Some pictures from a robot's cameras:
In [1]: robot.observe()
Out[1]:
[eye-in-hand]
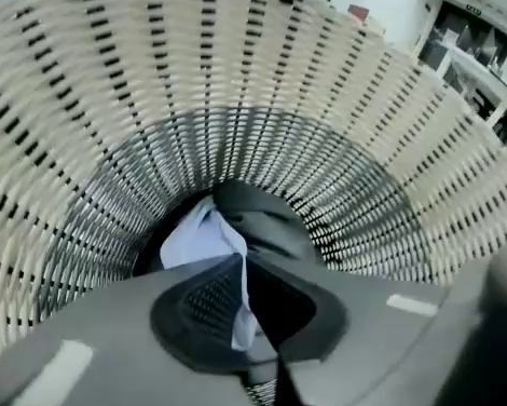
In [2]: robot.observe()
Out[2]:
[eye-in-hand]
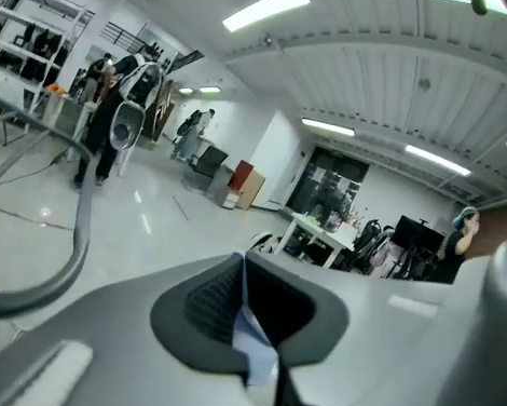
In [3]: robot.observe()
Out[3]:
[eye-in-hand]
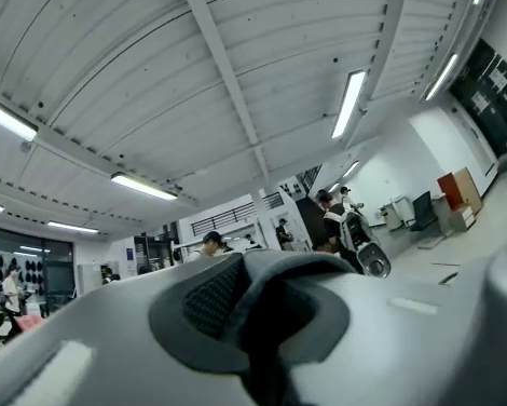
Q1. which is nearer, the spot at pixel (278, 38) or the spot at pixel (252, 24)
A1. the spot at pixel (252, 24)

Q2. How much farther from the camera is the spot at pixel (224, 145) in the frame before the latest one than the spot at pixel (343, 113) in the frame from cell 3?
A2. 2305 mm

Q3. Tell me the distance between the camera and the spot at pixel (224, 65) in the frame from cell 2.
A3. 2722 mm

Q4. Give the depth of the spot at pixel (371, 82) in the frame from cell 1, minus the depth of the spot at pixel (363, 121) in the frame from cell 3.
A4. -2848 mm

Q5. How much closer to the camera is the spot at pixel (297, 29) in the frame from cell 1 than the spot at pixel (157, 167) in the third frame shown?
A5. 2193 mm

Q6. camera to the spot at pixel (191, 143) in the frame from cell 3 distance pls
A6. 2079 mm

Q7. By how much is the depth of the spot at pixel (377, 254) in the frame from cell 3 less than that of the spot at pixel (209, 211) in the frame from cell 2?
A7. 1079 mm

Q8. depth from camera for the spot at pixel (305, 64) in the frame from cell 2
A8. 2040 mm

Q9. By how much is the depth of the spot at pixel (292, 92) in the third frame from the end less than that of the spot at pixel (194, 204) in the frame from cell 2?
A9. 2468 mm

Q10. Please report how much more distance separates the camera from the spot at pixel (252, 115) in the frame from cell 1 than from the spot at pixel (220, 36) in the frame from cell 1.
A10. 88 mm

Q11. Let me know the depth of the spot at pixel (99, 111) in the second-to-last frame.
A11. 974 mm

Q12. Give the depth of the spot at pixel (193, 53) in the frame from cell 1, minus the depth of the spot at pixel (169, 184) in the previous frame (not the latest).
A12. -2661 mm

